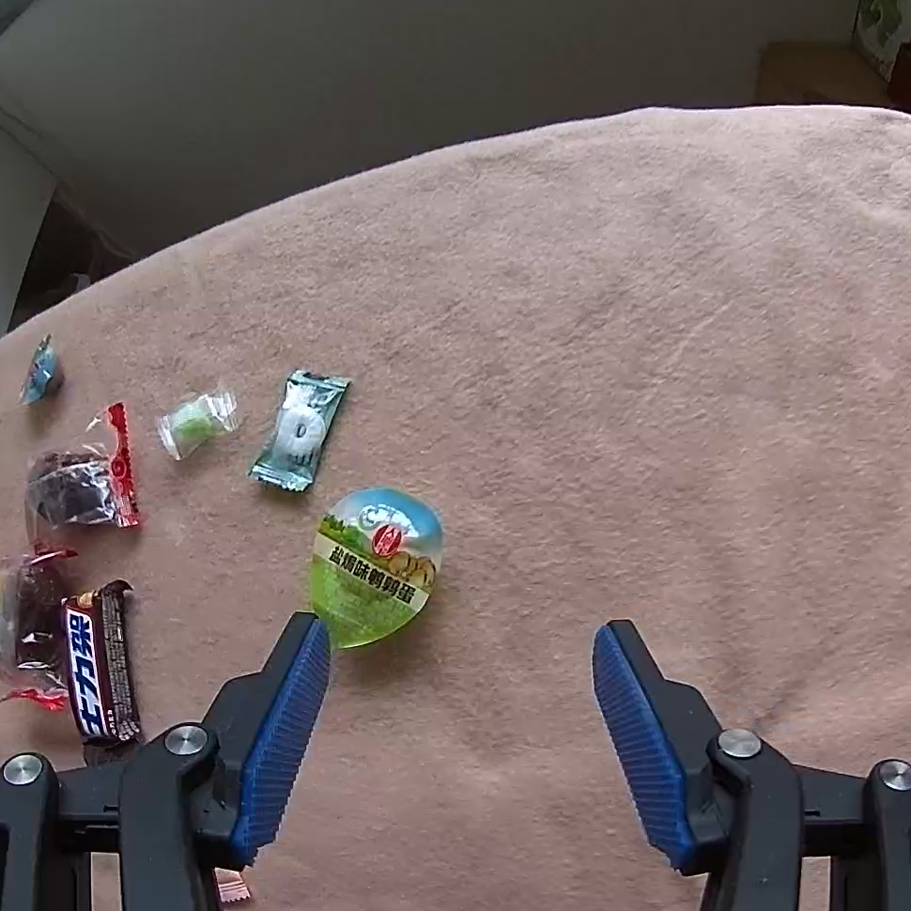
Input: Confirm or deny: the green egg-shaped pack at <378, 565> is wider than 2 centimetres. Answer yes or no.
Output: Yes.
Input: Range to the green egg-shaped pack at <378, 565> in cm? Roughly is fine. Don't use digits.
Output: Seventeen centimetres.
